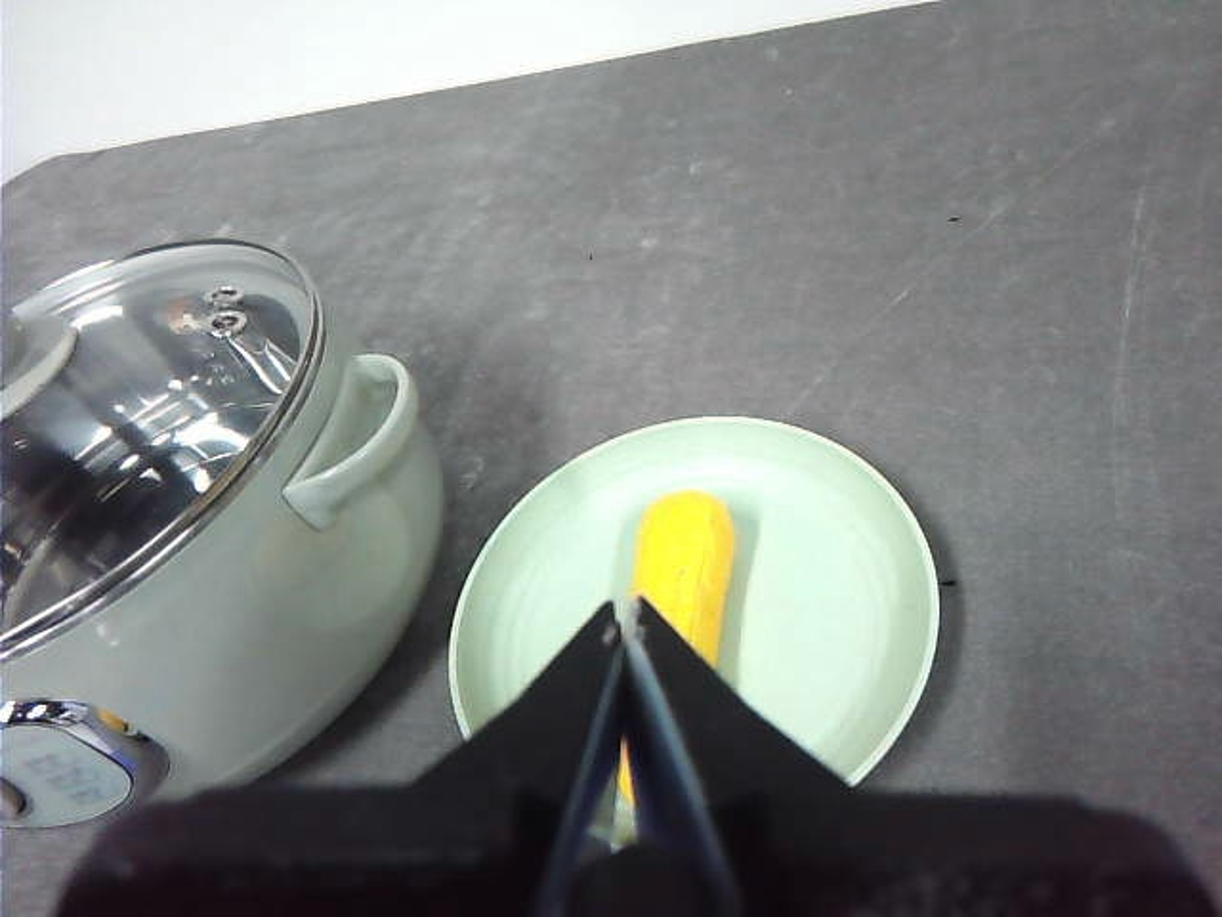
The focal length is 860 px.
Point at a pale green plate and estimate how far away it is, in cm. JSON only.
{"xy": [841, 574], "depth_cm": 35.9}
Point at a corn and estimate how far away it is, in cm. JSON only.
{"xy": [688, 551], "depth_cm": 34.6}
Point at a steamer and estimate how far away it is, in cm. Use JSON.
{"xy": [287, 593], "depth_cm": 32.1}
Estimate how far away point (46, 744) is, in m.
0.29
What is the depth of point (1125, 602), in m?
0.32
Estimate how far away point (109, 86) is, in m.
0.92
